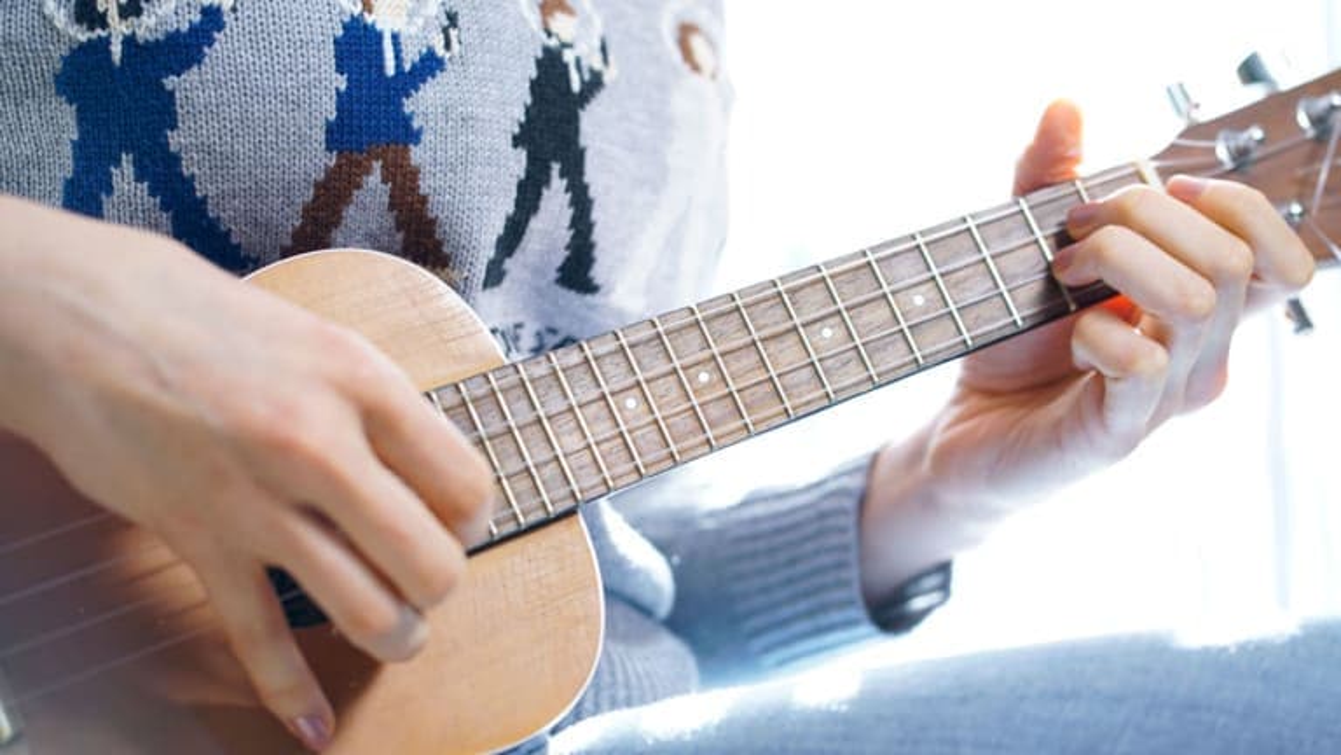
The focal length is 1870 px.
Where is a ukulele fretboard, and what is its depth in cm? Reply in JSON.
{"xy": [765, 355], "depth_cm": 58.0}
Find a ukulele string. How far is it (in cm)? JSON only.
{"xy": [835, 310], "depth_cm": 58.7}
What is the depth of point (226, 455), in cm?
45.8
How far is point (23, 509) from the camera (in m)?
0.529
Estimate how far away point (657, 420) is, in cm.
56.6
